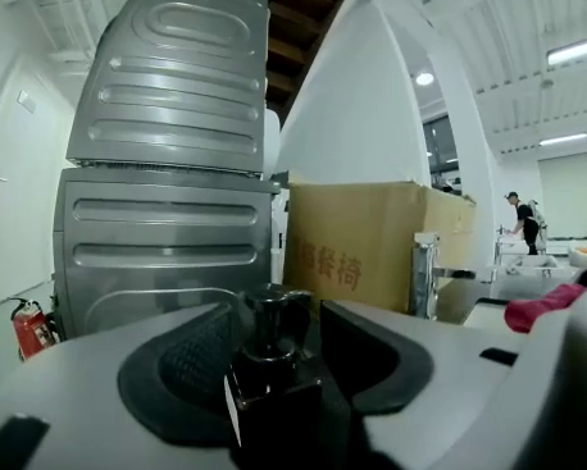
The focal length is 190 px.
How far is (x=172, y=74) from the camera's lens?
31.5cm

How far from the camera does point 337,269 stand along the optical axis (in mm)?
544

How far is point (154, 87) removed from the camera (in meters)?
0.300

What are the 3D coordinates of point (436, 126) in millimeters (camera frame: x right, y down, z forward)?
(2952, -2098, 3091)

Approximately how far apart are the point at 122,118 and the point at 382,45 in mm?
1465

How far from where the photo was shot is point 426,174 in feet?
2.800

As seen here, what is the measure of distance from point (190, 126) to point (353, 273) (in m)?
0.538

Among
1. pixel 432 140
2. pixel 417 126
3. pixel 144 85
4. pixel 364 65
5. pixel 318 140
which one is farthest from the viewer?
pixel 432 140

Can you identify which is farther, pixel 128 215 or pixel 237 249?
pixel 237 249

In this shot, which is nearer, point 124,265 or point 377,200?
point 124,265

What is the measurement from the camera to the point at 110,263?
302 mm

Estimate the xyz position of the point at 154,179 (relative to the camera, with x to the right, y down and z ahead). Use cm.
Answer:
(-29.2, -11.1, 33.6)

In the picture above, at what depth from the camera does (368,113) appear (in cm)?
105.5

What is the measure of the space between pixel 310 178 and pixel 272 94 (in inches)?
34.20

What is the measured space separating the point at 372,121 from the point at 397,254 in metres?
1.019

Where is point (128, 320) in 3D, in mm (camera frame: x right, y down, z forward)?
(-348, 198, 322)

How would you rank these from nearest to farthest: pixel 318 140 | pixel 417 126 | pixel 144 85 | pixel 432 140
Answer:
1. pixel 144 85
2. pixel 417 126
3. pixel 318 140
4. pixel 432 140

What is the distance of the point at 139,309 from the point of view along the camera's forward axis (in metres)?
0.335

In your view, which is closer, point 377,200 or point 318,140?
point 377,200

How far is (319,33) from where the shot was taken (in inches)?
41.60

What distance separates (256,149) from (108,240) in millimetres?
403

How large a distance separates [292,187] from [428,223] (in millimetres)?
475

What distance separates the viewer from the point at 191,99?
351 millimetres
